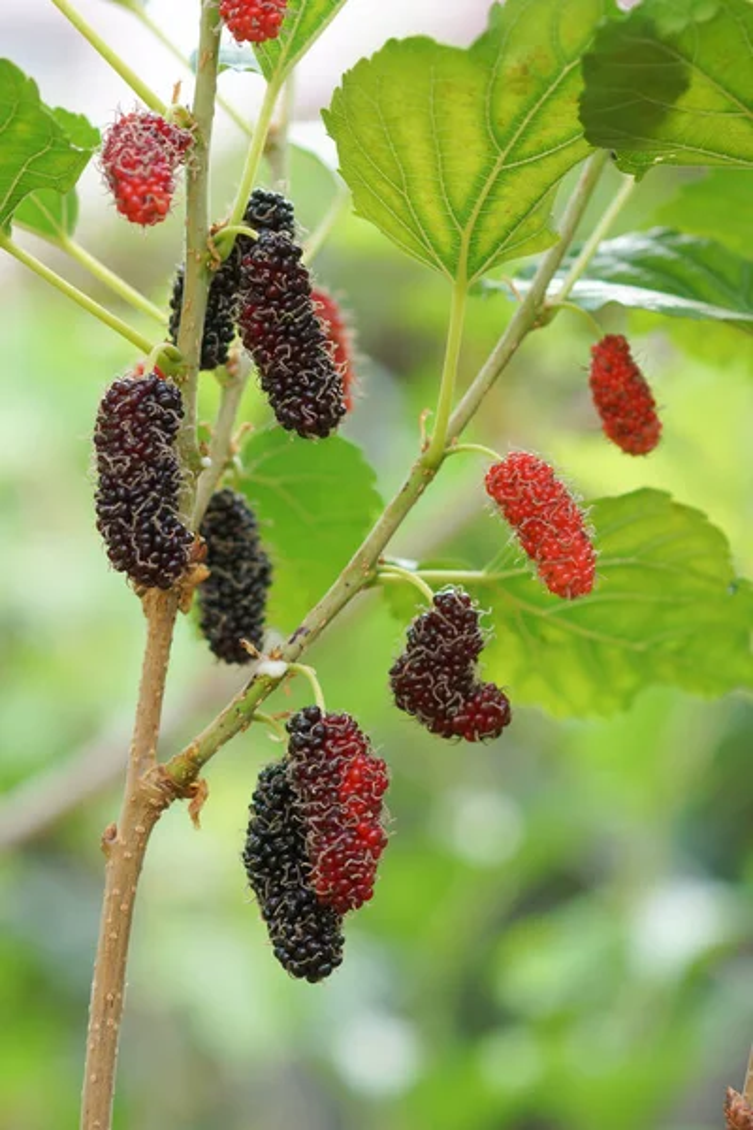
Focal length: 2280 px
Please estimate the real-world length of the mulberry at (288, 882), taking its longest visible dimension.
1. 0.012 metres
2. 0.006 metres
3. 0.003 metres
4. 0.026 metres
4

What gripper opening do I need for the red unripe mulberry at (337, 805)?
0.010 metres.

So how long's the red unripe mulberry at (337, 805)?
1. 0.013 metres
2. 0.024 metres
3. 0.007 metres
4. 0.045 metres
2

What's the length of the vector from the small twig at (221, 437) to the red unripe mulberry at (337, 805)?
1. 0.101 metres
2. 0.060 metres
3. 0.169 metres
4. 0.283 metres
2

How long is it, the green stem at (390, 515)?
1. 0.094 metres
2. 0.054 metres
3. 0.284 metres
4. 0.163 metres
1

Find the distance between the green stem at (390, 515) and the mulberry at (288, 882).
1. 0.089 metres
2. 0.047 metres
2

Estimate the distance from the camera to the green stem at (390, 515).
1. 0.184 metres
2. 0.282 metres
2

